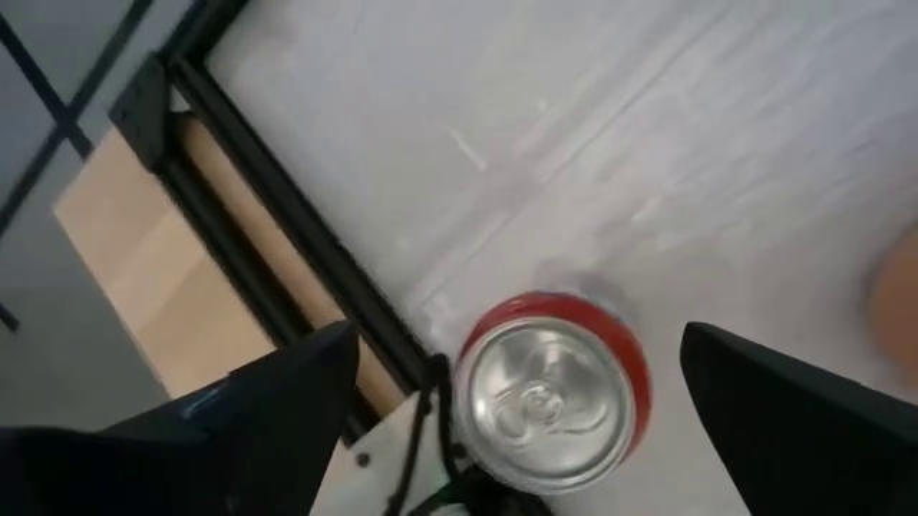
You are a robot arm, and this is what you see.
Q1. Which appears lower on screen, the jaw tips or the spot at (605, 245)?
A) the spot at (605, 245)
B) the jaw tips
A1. B)

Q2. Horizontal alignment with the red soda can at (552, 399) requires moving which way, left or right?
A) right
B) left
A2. A)

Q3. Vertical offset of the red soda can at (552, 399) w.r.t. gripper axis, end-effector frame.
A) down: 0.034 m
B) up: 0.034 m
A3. A)

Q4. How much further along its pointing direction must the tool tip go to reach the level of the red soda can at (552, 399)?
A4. 0.025 m.

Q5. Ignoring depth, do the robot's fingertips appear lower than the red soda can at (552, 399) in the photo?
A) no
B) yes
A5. A)

